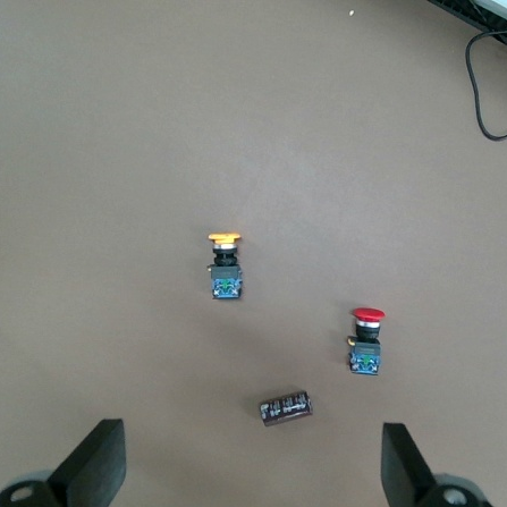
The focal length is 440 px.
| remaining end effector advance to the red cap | 37.9 cm. |
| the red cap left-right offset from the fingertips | 11.3 cm right. |
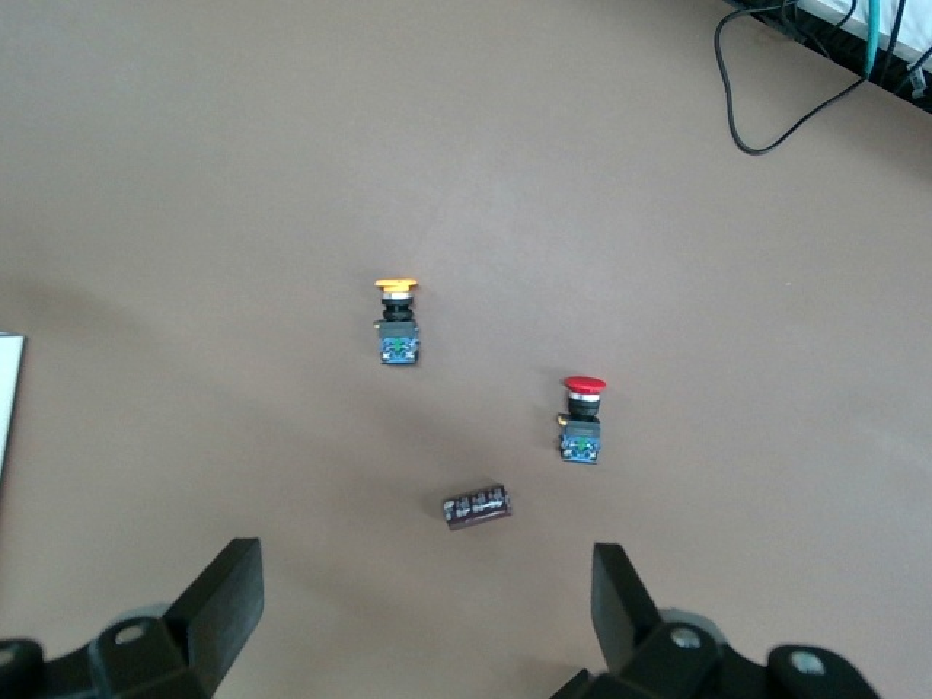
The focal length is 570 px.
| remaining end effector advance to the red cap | 36.9 cm. |
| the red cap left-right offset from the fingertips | 11.9 cm right. |
